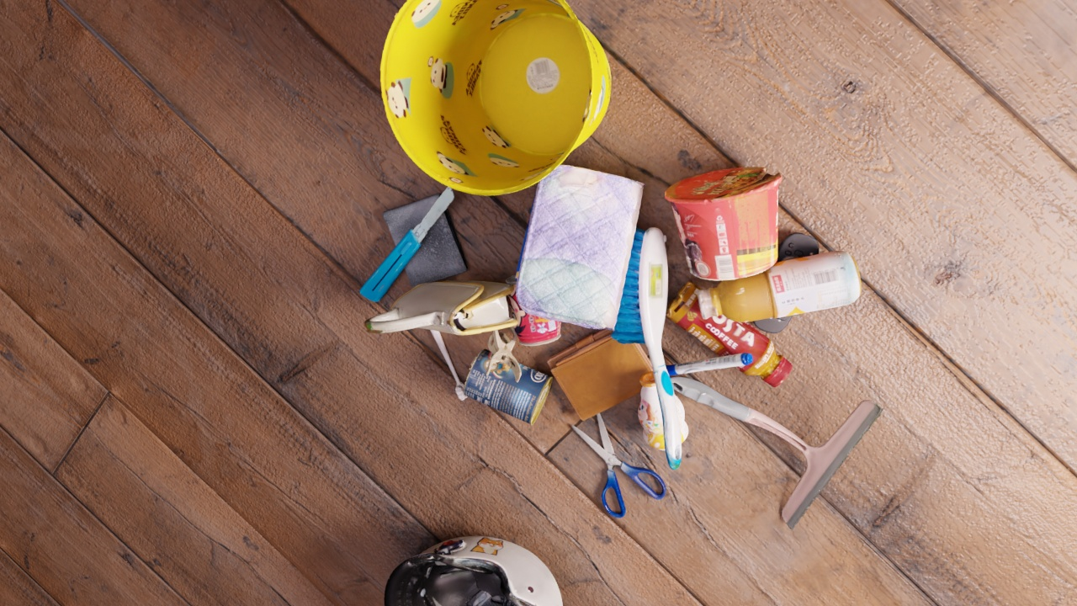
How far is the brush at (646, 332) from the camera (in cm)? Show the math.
Opposite edges: (652, 228), (672, 469)
True size across the view ≈ 31.4 cm
Size in pixels = √((672 - 652)² + (469 - 228)²) = 242 px
Focal length ≈ 770 px
Depth = focal length · true size / size in pixels = 770 · 31.4 / 242 = 99.9 cm
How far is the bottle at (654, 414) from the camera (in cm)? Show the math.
Opposite edges: (640, 379), (664, 447)
True size across the view ≈ 9.9 cm
Size in pixels = √((664 - 640)² + (447 - 379)²) = 72 px
Depth = focal length · true size / size in pixels = 770 · 9.9 / 72 = 105.9 cm
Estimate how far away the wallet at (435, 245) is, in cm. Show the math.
Opposite edges: (410, 203), (439, 280)
True size across the view ≈ 12.0 cm
Size in pixels = √((439 - 410)² + (280 - 203)²) = 82 px
Depth = focal length · true size / size in pixels = 770 · 12.0 / 82 = 112.7 cm
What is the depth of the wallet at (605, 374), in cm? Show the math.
Opposite edges: (564, 393), (642, 348)
True size across the view ≈ 12.8 cm
Size in pixels = √((642 - 564)² + (393 - 348)²) = 90 px
Depth = focal length · true size / size in pixels = 770 · 12.8 / 90 = 109.5 cm
